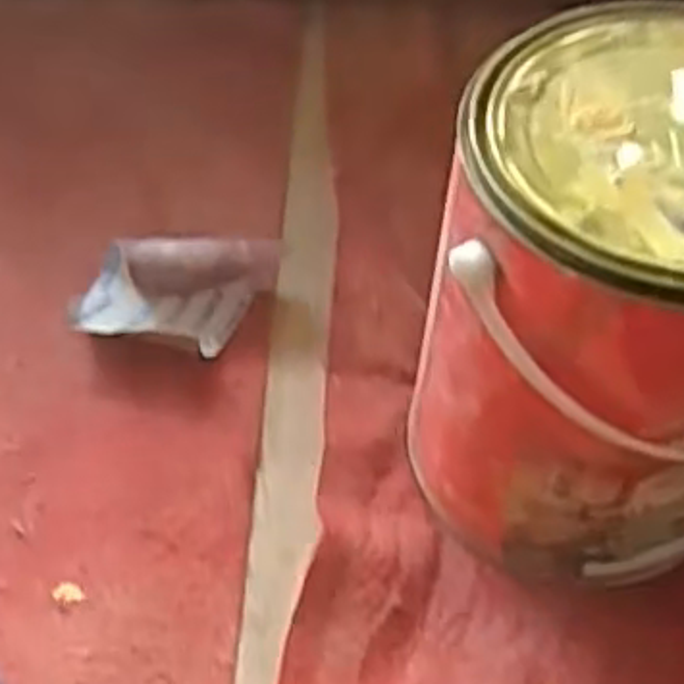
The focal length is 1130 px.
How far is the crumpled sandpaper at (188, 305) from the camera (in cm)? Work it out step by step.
Opposite edges: (88, 288), (274, 287)
Real size ≈ 11.7 cm
Size in the image = sqrt((274 - 88)^2 + (288 - 287)^2) = 186 px
Distance from the camera = focal length * real size / size in the image = 1130 * 11.7 / 186 = 71.1 cm
